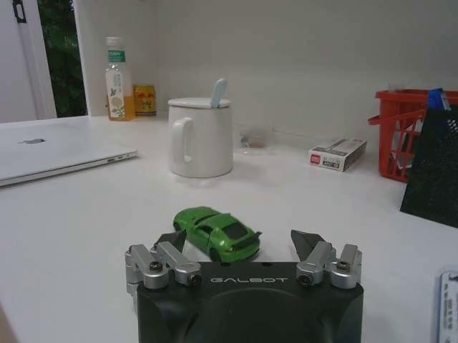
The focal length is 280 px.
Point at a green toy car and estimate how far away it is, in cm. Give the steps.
Pixel: (217, 232)
Edge pixels: (205, 252), (228, 214)
Size in the image = √((228 - 205)² + (252 - 214)²) = 44 px
Physical size ≈ 3.5 cm
Depth = focal length · physical size / size in the image = 280 · 3.5 / 44 = 22.3 cm
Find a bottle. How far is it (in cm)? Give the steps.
Pixel: (119, 89)
Edge pixels: (115, 37), (122, 120)
Size in the image = √((122 - 115)² + (120 - 37)²) = 83 px
Physical size ≈ 20.1 cm
Depth = focal length · physical size / size in the image = 280 · 20.1 / 83 = 67.8 cm
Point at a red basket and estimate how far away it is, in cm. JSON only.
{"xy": [403, 107], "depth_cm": 34.8}
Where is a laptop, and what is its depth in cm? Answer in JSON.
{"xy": [45, 149], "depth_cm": 42.7}
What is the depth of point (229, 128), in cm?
37.5
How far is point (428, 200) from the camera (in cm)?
27.7
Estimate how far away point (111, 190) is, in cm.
32.4
